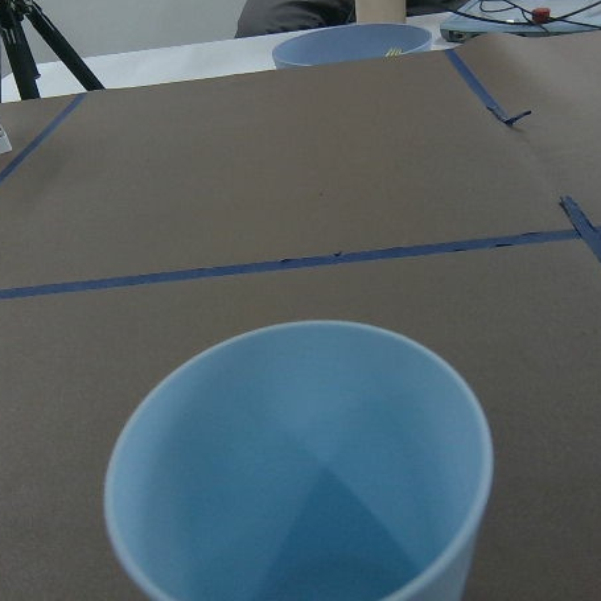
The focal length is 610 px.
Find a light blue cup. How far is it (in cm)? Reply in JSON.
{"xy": [308, 462], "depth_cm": 16.7}
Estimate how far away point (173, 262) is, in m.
0.355
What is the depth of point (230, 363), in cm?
14.7
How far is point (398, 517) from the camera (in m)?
0.168
